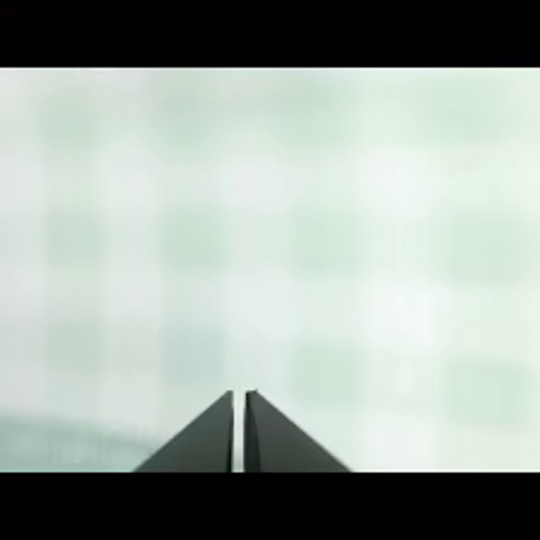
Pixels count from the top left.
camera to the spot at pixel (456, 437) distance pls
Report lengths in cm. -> about 28.6 cm
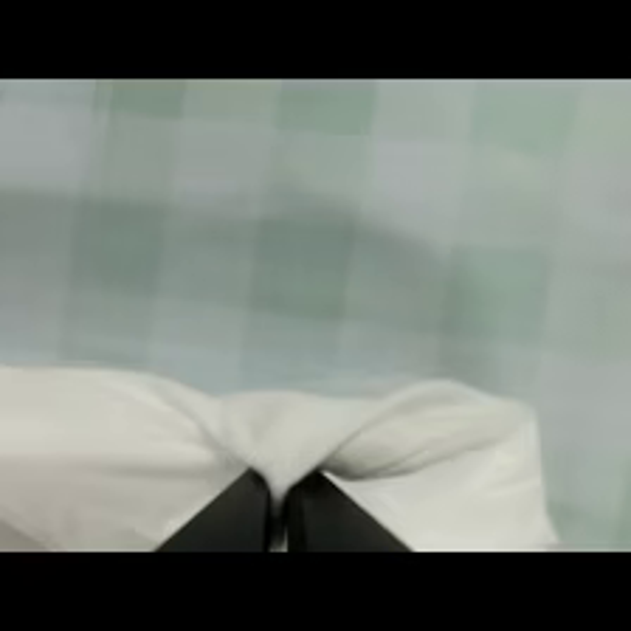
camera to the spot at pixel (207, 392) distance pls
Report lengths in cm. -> about 26.9 cm
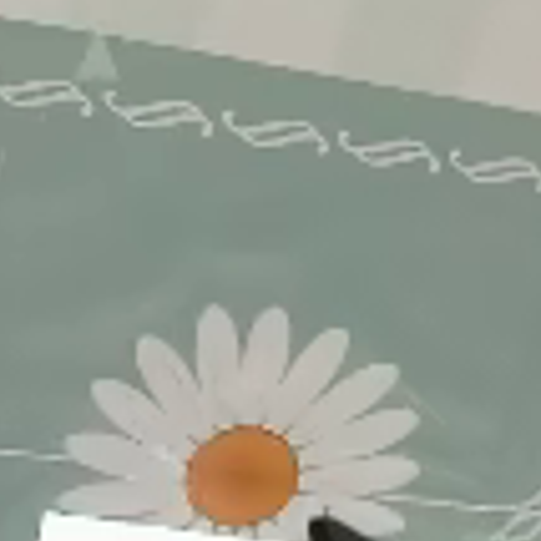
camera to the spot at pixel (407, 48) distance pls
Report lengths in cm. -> about 34.8 cm
